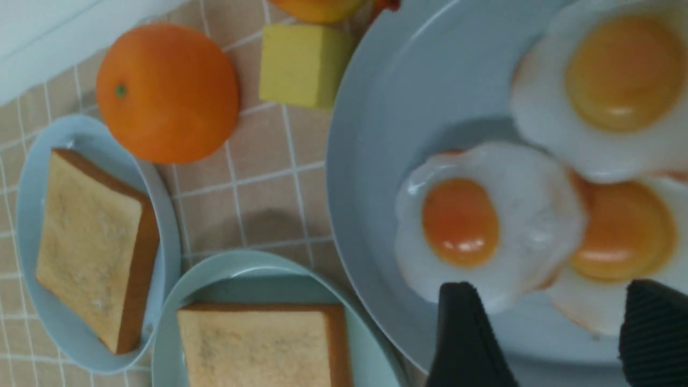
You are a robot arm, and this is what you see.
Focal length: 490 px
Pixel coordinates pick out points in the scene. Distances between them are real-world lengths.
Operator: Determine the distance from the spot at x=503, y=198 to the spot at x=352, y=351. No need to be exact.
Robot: 4 inches
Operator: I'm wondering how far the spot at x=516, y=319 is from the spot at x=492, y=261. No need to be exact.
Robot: 1 inch
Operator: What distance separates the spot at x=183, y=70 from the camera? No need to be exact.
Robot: 10 inches
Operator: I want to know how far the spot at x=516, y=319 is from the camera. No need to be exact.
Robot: 8 inches
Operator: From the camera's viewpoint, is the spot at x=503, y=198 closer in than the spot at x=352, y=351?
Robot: yes
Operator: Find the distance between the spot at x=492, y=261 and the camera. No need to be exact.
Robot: 8 inches
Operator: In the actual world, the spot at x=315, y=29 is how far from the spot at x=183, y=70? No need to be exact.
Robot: 3 inches
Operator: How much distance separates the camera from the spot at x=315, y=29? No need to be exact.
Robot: 8 inches
